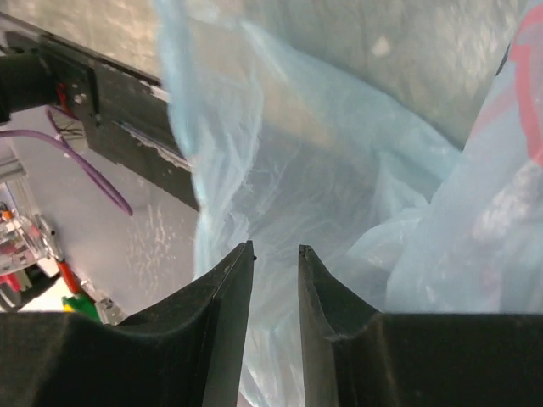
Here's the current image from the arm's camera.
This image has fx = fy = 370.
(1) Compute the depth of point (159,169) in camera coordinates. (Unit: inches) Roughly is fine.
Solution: Around 16 inches.
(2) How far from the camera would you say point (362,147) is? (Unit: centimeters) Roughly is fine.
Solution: Around 24 centimeters.
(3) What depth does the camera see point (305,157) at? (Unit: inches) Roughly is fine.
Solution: Around 11 inches.
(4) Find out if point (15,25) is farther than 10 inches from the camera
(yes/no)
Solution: Yes.
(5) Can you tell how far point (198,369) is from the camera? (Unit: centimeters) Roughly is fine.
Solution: Around 7 centimeters.
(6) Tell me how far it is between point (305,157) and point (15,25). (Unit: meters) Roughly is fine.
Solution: Around 0.46 meters.
